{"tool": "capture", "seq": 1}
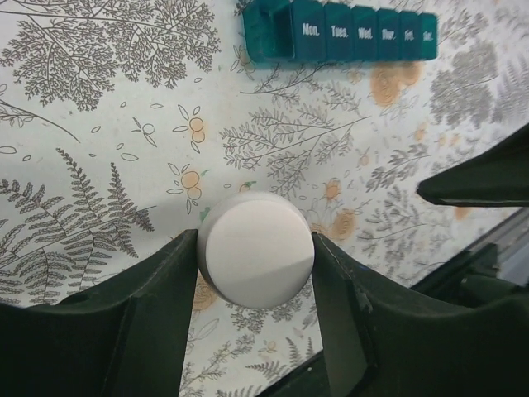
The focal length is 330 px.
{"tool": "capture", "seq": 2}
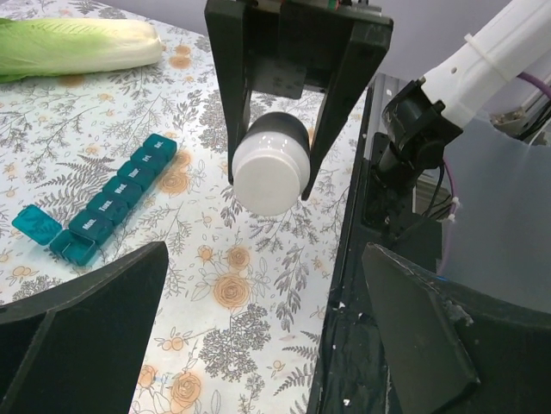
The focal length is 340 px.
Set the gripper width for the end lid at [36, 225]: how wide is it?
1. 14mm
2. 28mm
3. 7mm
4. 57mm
2. 28mm
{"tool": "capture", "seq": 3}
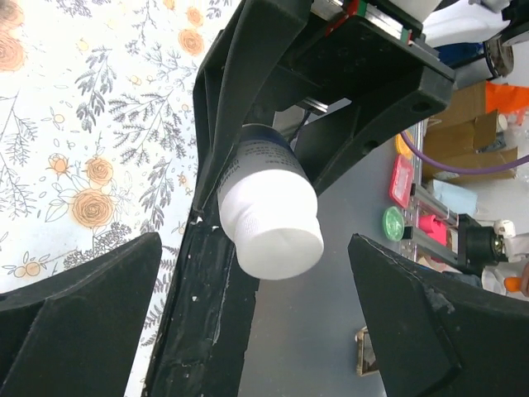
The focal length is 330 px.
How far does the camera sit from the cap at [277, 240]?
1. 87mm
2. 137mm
2. 137mm
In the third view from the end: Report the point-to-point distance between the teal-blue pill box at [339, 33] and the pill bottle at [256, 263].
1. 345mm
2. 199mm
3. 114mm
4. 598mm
2. 199mm
